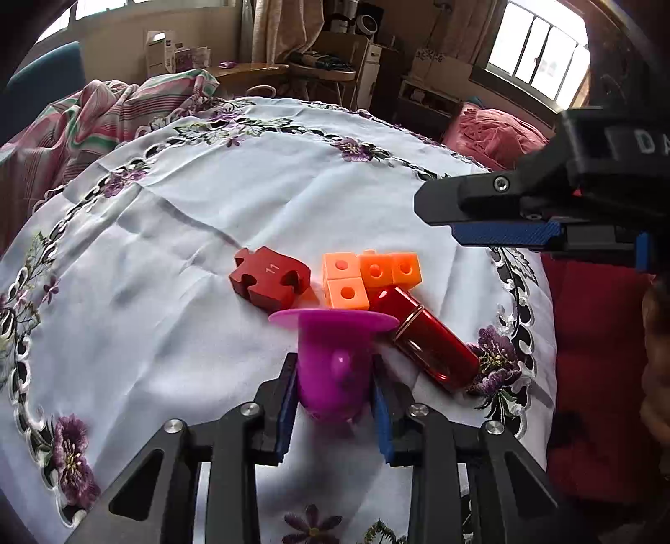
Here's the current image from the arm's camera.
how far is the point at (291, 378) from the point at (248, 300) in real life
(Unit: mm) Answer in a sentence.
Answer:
From the point at (248, 300) to the point at (291, 378) it is 68 millimeters.
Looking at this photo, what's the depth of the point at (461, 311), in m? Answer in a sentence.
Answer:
Along the camera's viewing axis, the point at (461, 311) is 0.164 meters out.
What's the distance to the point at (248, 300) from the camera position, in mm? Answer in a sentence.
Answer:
The point at (248, 300) has a depth from the camera of 150 millimeters.
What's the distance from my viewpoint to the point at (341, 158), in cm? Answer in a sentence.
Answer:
The distance between the lens and the point at (341, 158) is 26.7 centimeters.
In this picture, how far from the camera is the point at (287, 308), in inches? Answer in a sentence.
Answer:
The distance from the camera to the point at (287, 308) is 5.7 inches.
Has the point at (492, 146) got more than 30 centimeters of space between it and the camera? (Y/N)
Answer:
Y
